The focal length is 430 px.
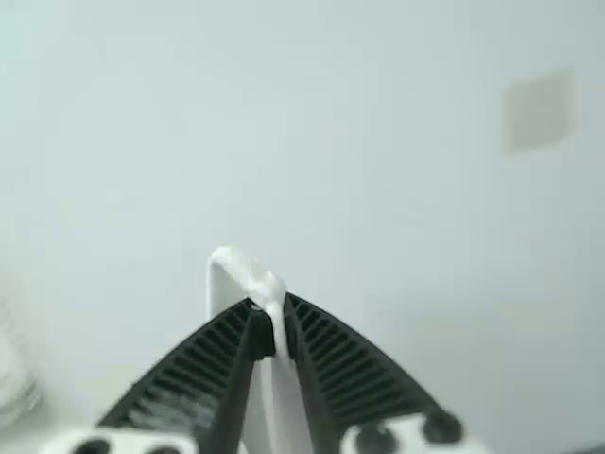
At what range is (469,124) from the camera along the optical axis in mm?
405

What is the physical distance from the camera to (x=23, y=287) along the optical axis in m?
0.45

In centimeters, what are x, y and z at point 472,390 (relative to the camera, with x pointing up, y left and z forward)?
(-17.8, -18.8, 47.0)

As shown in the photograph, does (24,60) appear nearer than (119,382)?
Yes

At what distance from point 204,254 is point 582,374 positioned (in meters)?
0.42

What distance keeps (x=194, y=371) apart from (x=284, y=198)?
33.1cm

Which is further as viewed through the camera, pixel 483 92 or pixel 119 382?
pixel 119 382

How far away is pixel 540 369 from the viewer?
460 mm

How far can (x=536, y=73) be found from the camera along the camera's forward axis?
0.39 meters

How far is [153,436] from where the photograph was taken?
0.07m

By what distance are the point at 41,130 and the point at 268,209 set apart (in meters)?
0.23

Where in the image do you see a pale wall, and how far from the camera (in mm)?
(378,142), 407 mm

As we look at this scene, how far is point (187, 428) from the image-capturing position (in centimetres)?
7.9

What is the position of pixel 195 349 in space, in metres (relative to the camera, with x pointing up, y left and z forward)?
(-0.029, 0.025, 0.102)

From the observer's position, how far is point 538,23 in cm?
38.4

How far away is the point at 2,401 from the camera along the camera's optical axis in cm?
44.4

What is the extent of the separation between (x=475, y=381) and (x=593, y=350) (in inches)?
4.87

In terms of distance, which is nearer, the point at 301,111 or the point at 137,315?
the point at 301,111
